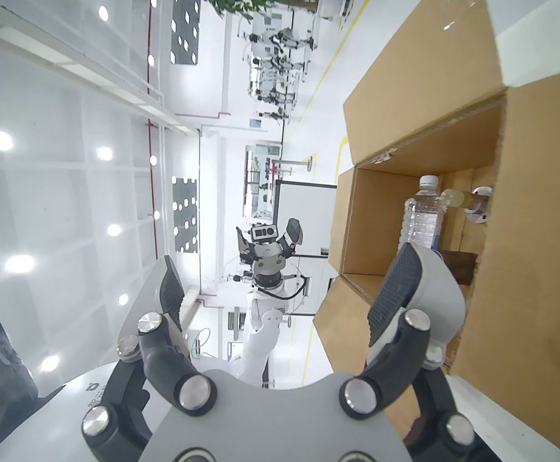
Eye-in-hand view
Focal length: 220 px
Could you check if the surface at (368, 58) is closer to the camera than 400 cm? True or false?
true
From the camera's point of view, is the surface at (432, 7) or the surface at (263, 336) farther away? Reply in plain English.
The surface at (263, 336) is further.
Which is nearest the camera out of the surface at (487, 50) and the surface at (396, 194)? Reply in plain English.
Going with the surface at (487, 50).
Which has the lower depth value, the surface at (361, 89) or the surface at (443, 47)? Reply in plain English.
The surface at (443, 47) is nearer.
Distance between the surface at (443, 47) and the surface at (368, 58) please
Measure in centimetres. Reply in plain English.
About 257.9 cm.
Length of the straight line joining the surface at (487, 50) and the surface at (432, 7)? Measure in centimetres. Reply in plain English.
Somewhere around 8.3 cm.
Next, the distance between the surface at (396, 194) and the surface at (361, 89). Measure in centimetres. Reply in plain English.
My estimate is 21.7 cm.
